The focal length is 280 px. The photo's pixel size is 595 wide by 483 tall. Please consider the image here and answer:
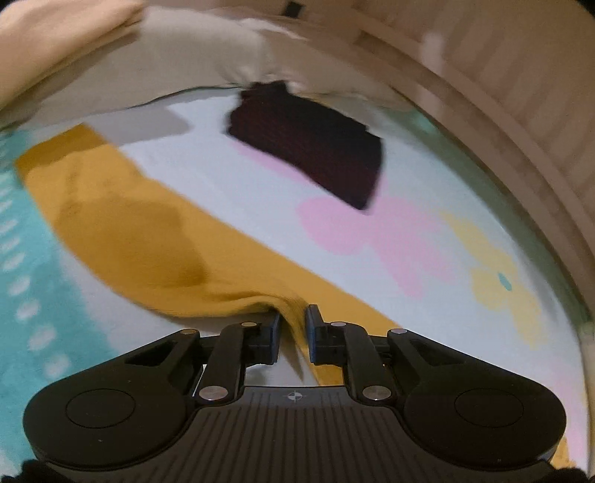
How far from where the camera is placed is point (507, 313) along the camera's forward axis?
0.31m

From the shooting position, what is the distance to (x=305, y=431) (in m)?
0.05

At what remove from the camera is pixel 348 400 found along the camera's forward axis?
5.9cm

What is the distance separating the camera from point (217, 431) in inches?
1.87

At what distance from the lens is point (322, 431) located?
0.05m

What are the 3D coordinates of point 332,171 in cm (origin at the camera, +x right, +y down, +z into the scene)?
(3.8, -8.2, 28.2)

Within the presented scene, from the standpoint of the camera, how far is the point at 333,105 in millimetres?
470

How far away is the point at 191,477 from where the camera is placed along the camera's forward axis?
34 millimetres

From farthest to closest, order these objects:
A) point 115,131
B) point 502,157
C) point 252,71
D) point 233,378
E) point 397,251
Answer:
point 502,157, point 252,71, point 397,251, point 115,131, point 233,378

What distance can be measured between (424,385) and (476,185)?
2.588 feet

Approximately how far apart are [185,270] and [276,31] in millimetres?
545

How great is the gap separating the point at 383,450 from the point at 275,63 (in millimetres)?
472

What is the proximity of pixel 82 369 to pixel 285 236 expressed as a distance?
0.525 ft

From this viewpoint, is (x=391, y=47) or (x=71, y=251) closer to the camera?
(x=71, y=251)

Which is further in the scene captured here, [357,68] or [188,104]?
[357,68]

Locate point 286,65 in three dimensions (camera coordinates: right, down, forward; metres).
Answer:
(-0.016, -0.313, 0.396)

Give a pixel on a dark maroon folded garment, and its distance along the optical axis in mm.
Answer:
(308, 148), 284 mm

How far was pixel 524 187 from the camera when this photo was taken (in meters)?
0.71
